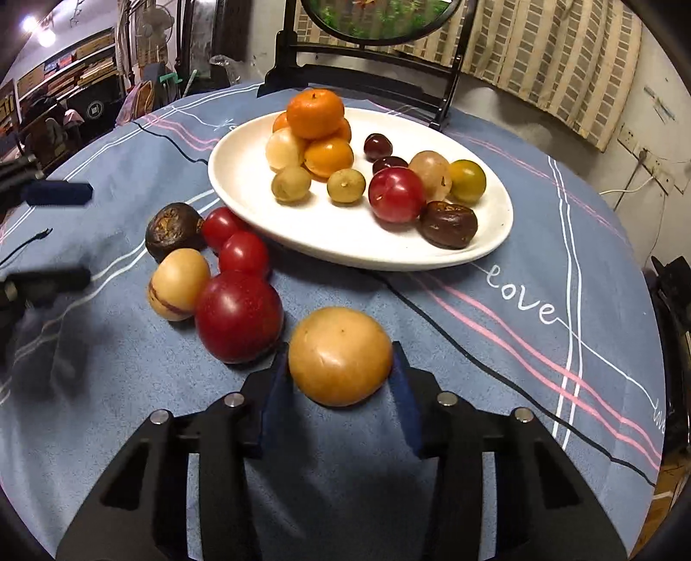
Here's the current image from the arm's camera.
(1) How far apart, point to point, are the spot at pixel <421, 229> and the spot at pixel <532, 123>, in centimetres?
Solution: As the crow flies, the spot at pixel <421, 229> to the spot at pixel <532, 123> is 96 centimetres.
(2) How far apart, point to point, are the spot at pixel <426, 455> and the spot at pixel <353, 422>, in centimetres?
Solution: As the crow flies, the spot at pixel <426, 455> to the spot at pixel <353, 422> is 5 centimetres.
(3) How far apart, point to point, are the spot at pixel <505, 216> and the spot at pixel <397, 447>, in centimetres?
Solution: As the crow flies, the spot at pixel <505, 216> to the spot at pixel <397, 447> is 17 centimetres.
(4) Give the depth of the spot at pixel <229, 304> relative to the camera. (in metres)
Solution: The spot at pixel <229, 304> sits 0.10 metres from the camera.
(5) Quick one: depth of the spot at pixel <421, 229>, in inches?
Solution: The camera sees the spot at pixel <421, 229> at a depth of 7 inches.
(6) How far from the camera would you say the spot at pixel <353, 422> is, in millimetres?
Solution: The estimated depth of the spot at pixel <353, 422> from the camera is 107 millimetres.
